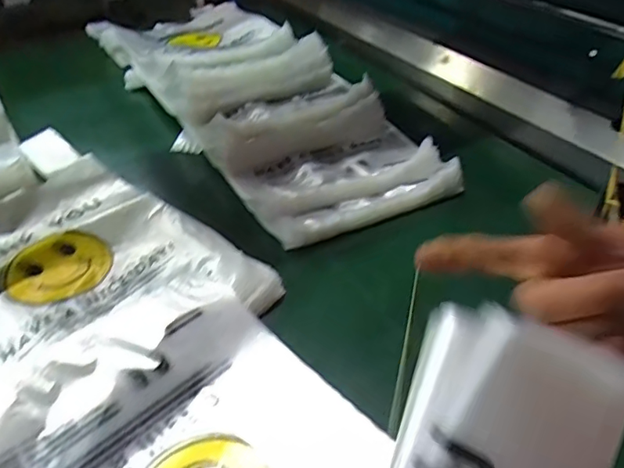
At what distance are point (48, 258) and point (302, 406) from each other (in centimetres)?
36.2

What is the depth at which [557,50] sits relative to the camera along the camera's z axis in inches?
29.92

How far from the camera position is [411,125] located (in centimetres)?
103.2

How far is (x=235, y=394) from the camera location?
50.7 cm

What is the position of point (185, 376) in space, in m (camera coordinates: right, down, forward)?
(-0.122, 0.136, 0.507)

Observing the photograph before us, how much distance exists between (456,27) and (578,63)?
20.2 centimetres

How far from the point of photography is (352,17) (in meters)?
1.112

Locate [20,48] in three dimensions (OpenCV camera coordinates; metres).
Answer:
(-0.835, -0.531, 1.515)

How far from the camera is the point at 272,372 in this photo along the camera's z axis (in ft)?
1.717

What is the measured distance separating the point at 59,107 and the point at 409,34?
2.239ft

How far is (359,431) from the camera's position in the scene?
0.477m

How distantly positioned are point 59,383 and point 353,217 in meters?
0.393

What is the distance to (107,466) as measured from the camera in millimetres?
450

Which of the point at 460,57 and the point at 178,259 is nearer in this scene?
the point at 178,259

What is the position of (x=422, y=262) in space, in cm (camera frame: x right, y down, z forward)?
(5.7, 1.5, 27.4)

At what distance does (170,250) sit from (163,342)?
0.537 ft

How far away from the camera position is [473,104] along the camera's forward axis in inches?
36.49

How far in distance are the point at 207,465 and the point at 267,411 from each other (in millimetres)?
71

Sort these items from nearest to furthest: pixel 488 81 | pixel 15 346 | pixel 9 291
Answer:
pixel 15 346, pixel 9 291, pixel 488 81

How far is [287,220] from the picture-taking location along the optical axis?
66.9 centimetres

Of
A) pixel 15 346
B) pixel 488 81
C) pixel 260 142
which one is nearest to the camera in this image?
pixel 15 346

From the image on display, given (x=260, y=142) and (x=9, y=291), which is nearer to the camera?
(x=9, y=291)

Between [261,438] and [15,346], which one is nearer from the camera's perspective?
[261,438]
